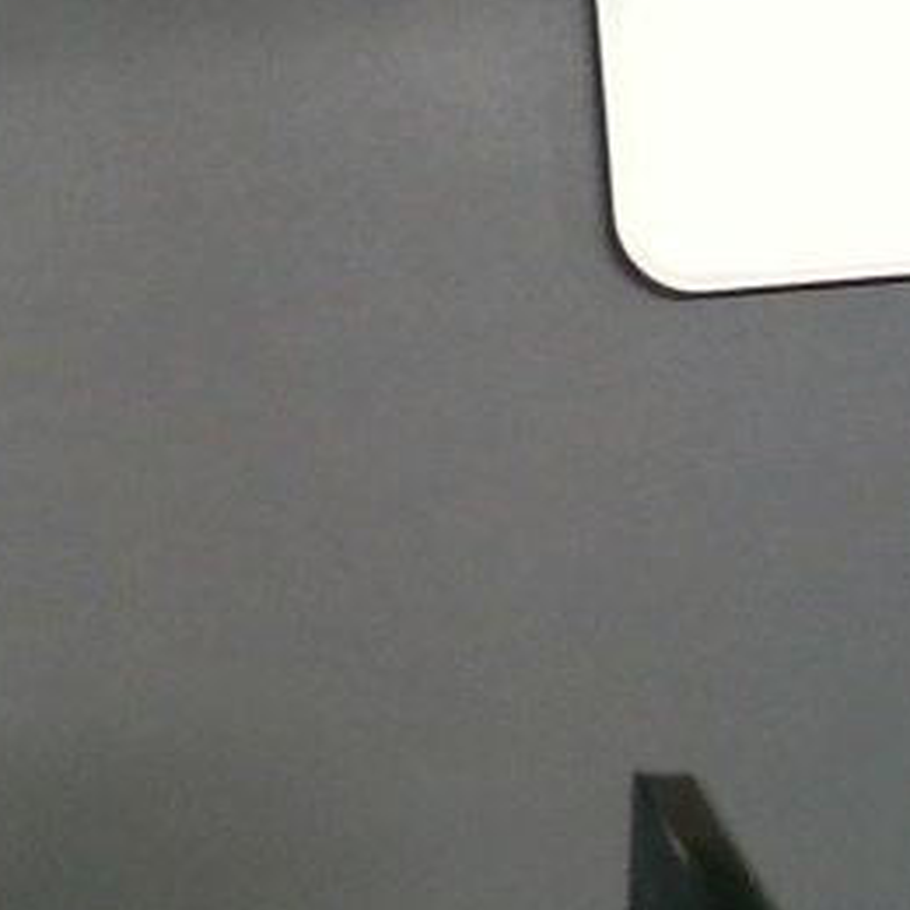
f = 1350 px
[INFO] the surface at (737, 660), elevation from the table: 0.0 inches
